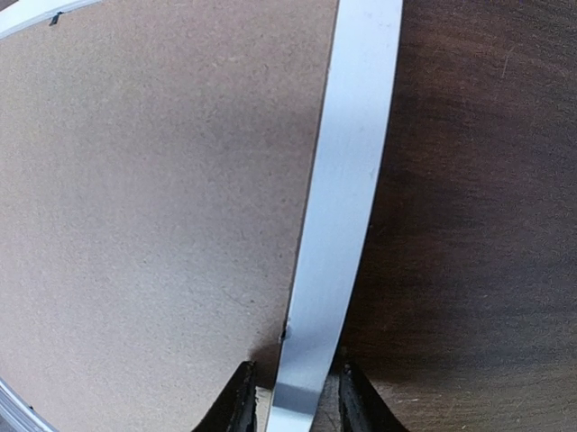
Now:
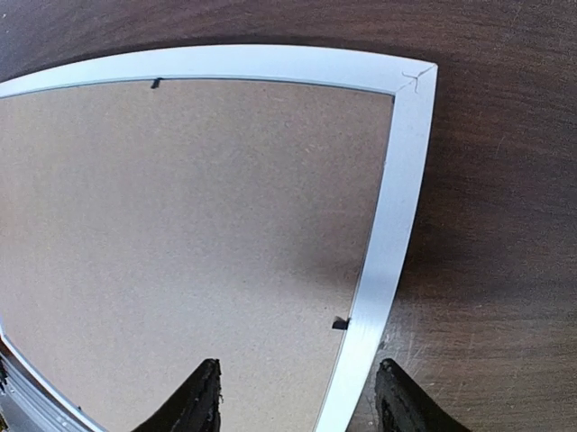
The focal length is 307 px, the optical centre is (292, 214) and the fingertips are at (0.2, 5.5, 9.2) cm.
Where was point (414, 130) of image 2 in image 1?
[374, 16]
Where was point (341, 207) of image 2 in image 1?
[264, 145]
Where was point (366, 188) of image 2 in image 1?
[302, 113]
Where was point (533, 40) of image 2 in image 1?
out of view
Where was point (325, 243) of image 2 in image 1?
[244, 202]
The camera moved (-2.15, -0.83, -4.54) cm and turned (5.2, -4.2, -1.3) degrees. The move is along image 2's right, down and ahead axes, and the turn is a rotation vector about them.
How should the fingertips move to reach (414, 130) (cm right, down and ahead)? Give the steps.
Match in image 1: (374, 16)
Lens distortion: too large to triangulate
Depth ~ 10.7 cm
Right of the camera ~ 4.6 cm
Down from the camera ~ -3.2 cm
Offset = (right, down, depth) - fingertips = (4.6, -3.2, 10.7) - (0.2, 5.5, 9.2) = (4.4, -8.7, 1.5) cm
Between the fingers? no
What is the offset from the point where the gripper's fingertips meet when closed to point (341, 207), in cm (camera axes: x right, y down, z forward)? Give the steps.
Match in image 1: (264, 145)
Lens distortion: small
Corrected for the turn = (264, 145) rotated by (-5.2, 4.2, 1.3) degrees = (288, 174)
Parallax in x = 288 - 341 = -53 px
Pixels from centre = 288 - 292 = -4 px
Depth = (focal length * move right - pixels from centre * move ahead) / parallax = (307 * (-2.15) - (-4) * (-4.54)) / (-53) = (-660.05 - 18.16) / (-53) = -678.21 / (-53) = 12.8 cm
Right of the camera = (x - centre x) * depth / focal length = (341 - 292) * 12.8 / 307 = 2.0 cm
Down from the camera = (y - centre y) * depth / focal length = (207 - 214) * 12.8 / 307 = -0.3 cm
Offset = (right, down, depth) - fingertips = (2.0, -0.3, 12.8) - (0.2, 5.5, 9.2) = (1.8, -5.8, 3.6) cm
Between the fingers? no
